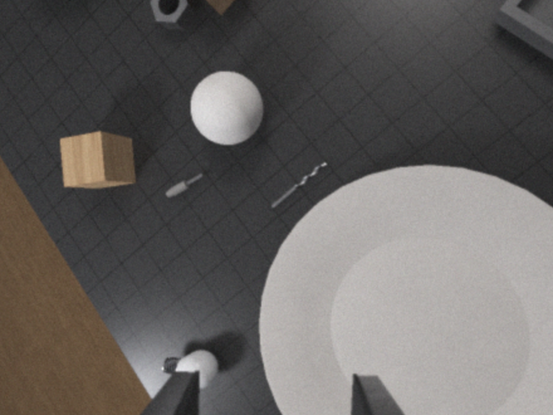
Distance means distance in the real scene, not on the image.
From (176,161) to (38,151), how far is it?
0.154 m

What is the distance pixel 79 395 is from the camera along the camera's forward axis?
4.996 ft

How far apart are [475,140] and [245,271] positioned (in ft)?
0.689

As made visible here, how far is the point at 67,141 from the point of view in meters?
0.373

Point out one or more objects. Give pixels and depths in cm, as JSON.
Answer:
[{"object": "plug", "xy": [182, 185], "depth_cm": 37.8}, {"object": "plate", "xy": [440, 311], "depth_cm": 31.9}, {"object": "nut", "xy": [166, 3], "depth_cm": 38.2}, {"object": "bulb", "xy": [195, 362], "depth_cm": 35.5}, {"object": "ball", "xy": [226, 107], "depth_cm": 31.4}, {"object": "cube", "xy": [97, 160], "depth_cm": 36.4}]

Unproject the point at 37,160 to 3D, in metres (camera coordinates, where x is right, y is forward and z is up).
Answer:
(-0.237, 0.434, 0.047)

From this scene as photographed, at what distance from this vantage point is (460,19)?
316 millimetres

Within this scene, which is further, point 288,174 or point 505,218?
point 288,174

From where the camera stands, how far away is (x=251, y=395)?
0.369 metres

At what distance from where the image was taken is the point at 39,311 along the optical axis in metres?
1.572

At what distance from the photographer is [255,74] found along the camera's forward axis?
0.365m

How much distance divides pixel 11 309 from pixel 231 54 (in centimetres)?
162.4

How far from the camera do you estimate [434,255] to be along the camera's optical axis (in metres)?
0.320

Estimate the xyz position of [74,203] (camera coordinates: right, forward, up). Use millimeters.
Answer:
(-194, 421, 4)

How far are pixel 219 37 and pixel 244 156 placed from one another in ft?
0.353

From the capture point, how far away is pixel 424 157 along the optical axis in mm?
325
